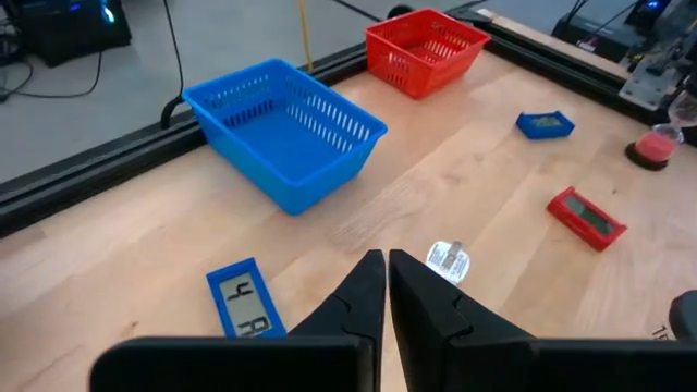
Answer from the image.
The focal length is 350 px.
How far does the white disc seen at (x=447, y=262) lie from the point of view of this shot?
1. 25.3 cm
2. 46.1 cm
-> 1
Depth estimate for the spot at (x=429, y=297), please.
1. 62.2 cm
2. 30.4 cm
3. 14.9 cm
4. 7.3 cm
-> 4
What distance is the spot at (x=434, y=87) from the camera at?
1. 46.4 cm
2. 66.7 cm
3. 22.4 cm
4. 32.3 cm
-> 1
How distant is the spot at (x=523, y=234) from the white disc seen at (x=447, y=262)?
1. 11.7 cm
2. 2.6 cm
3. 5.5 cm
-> 1
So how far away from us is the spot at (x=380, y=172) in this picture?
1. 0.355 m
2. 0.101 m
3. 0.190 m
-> 1
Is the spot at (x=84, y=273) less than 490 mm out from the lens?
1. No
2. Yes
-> 2
